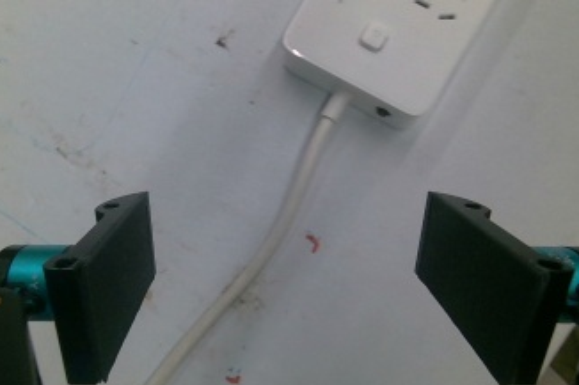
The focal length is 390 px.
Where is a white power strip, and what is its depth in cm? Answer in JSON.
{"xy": [379, 48], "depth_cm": 19.6}
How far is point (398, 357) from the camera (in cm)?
21.7
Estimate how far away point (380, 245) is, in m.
0.22
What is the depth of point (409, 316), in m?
0.22
